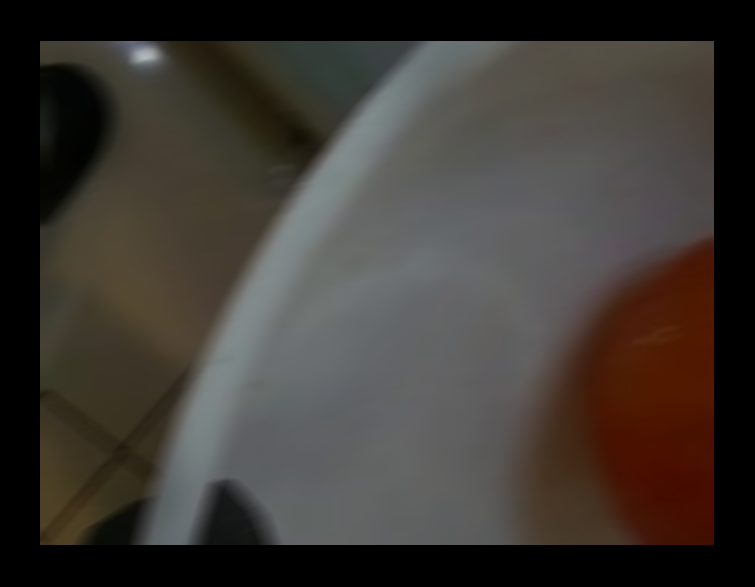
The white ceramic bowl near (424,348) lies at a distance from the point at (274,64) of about 511mm.
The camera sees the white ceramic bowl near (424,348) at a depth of 134mm.
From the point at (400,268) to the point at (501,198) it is 19mm.
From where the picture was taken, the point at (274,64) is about 612mm away.
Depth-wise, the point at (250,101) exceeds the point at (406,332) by 531mm.
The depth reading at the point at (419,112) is 93mm.
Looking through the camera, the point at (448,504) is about 147mm away.
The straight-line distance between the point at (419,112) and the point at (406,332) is 43mm.
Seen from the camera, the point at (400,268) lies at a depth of 124mm.
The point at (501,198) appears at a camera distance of 130mm.
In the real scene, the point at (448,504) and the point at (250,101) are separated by 553mm, point to point.
